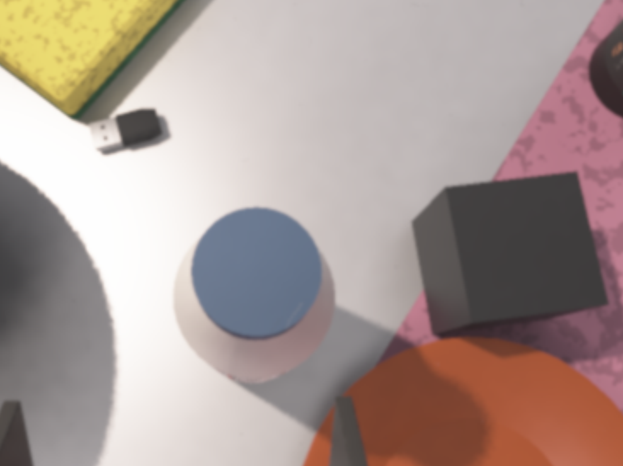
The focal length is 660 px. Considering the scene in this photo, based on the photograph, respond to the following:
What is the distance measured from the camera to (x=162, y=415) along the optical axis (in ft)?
0.86

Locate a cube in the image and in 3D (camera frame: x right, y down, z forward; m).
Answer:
(508, 254), at (0.070, 0.008, 0.241)

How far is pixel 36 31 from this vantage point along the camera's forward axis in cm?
27.1

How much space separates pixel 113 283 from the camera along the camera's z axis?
0.27 m

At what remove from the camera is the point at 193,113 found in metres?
0.30

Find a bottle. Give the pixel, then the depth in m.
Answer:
(254,295), 0.148 m

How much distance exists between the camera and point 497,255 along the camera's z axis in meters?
0.24

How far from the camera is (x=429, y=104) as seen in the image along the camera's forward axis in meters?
0.31

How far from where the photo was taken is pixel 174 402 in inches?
10.44

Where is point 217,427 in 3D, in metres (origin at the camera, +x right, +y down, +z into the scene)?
(-0.039, 0.079, 0.265)

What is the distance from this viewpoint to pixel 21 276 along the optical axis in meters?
0.27

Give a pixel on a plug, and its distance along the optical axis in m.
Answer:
(126, 130), 0.281 m
